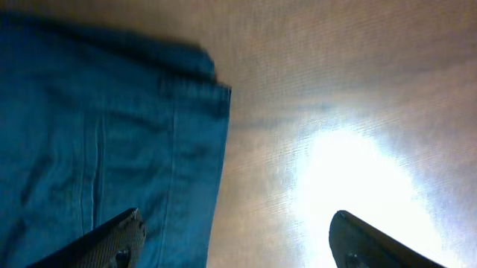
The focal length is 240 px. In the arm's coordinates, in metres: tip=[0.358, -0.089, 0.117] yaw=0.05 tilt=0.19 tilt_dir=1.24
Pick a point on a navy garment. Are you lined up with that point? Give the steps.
Navy garment: pixel (115, 101)
Going straight down, the gripper lands at: (226, 137)
Offset right in the picture ≈ -0.093 m
Offset up in the picture ≈ 0.033 m
Picture right, in the arm's axes = (cos(yaw), sin(yaw)) = (cos(0.05), sin(0.05)) = (0.999, 0.050)
Picture up, in the arm's axes = (-sin(yaw), cos(yaw)) = (-0.050, 0.999)
Move = offset right * picture right + offset up * picture up = -0.093 * (0.999, 0.050) + 0.033 * (-0.050, 0.999) = (-0.095, 0.028) m
New position = tip + move = (0.358, -0.089) + (-0.095, 0.028) = (0.263, -0.061) m
Length of the move = sqrt((-0.095)^2 + 0.028^2) = 0.099 m
Lined up (within 0.02 m)? 0.099 >= 0.02, so no
